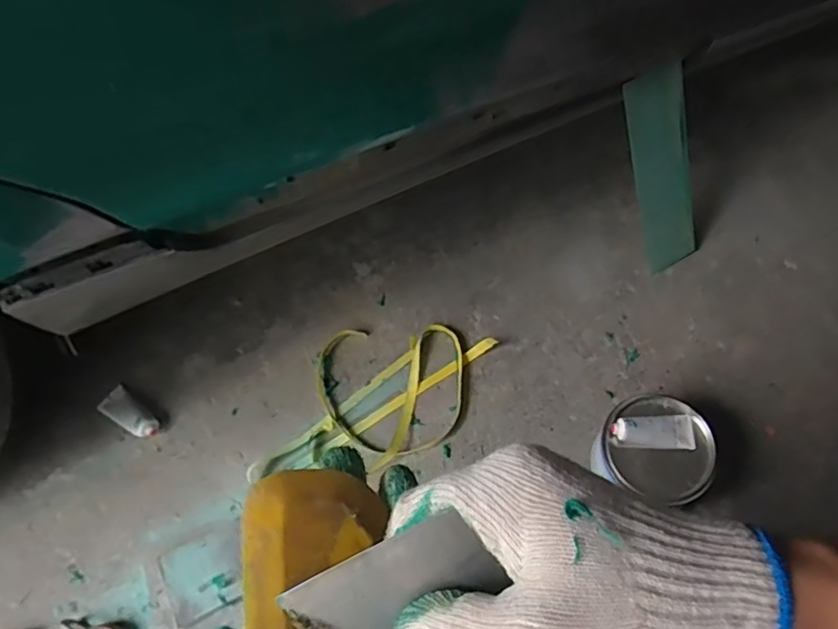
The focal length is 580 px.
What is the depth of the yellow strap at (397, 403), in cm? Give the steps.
Opposite edges: (247, 480), (498, 340)
Real size ≈ 42.4 cm
Size in pixels = √((498 − 247)² + (480 − 340)²) = 287 px
Distance = focal length × real size ÷ size in pixels = 580 × 42.4 ÷ 287 = 85.7 cm
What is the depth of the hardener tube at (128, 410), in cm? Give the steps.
Opposite edges: (108, 394), (154, 435)
Real size ≈ 9.0 cm
Size in pixels = √((154 − 108)² + (435 − 394)²) = 62 px
Distance = focal length × real size ÷ size in pixels = 580 × 9.0 ÷ 62 = 84.2 cm
